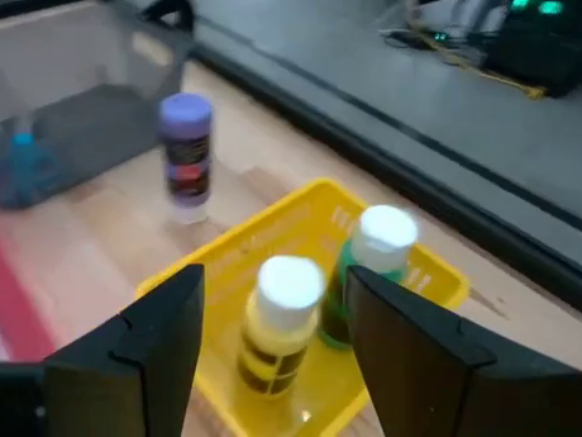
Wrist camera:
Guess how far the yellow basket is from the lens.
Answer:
29.2 centimetres
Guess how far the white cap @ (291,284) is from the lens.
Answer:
17.2 centimetres
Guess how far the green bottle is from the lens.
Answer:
19.2 centimetres
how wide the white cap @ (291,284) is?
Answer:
2.6 centimetres
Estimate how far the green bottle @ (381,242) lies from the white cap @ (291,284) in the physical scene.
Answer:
5.1 centimetres
